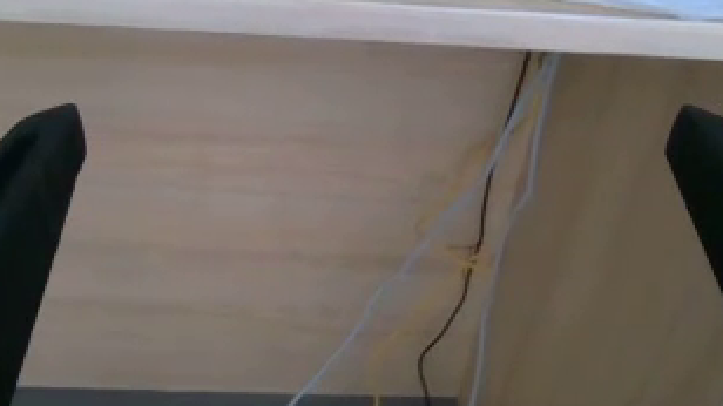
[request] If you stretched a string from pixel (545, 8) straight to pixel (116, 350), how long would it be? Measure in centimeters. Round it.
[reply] 101
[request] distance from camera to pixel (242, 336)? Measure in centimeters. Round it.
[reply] 116
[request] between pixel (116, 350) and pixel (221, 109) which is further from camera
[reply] pixel (116, 350)
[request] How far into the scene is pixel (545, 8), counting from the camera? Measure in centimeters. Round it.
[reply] 34
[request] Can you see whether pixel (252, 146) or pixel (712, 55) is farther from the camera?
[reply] pixel (252, 146)
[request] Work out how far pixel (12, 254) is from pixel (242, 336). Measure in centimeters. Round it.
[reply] 109
